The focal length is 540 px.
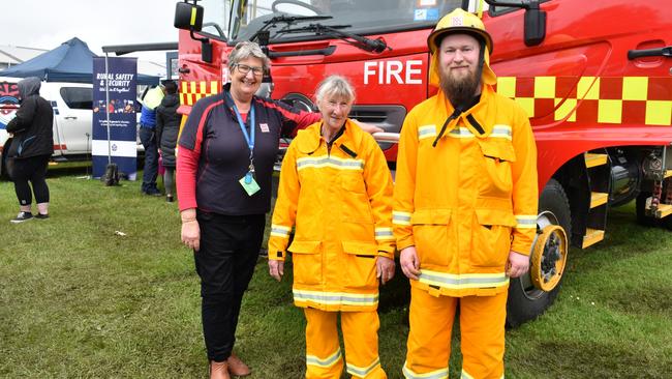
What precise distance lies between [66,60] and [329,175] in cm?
1271

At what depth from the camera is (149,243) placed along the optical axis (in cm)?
532

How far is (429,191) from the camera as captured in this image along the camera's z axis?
207 cm

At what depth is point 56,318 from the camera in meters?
3.46

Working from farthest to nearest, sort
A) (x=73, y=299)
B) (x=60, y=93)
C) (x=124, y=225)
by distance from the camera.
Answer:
(x=60, y=93)
(x=124, y=225)
(x=73, y=299)

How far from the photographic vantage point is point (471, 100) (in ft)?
6.70

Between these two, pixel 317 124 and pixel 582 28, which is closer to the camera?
pixel 317 124

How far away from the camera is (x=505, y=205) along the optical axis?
79.4 inches

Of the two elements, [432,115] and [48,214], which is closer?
[432,115]

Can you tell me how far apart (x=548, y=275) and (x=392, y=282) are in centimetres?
122

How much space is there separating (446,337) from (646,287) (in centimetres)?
268

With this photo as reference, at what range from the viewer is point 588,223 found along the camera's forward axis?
369cm

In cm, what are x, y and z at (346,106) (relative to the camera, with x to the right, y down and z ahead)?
(5, -35, 227)

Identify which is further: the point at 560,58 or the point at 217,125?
the point at 560,58

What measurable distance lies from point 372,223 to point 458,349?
1.15 meters

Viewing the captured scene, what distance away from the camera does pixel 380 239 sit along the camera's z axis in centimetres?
231

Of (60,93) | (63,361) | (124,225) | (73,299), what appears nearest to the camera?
(63,361)

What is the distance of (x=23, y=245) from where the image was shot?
514cm

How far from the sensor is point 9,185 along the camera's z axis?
8.58 metres

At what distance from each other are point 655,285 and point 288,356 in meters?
2.94

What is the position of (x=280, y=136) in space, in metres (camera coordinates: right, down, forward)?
(-0.28, -0.27, 2.73)

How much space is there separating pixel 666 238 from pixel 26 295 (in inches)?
235

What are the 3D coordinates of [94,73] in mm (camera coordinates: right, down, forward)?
(-4053, -1953, 9148)
